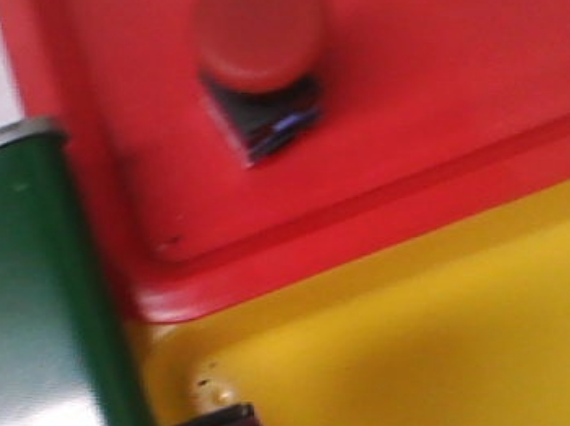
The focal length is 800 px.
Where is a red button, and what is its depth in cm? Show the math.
Position in the image: (261, 18)
Edge pixels: (194, 23), (326, 23)
Apparent span = 326 − 194 = 132 px
True span ≈ 3.6 cm
Depth = focal length × true span / apparent span = 800 × 3.6 / 132 = 21.8 cm
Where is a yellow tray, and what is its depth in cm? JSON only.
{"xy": [521, 358], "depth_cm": 28.0}
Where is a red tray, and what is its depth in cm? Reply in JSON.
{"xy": [515, 51], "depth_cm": 29.4}
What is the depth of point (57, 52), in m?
0.28
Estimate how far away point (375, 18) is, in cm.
30.0
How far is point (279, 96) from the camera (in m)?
0.25
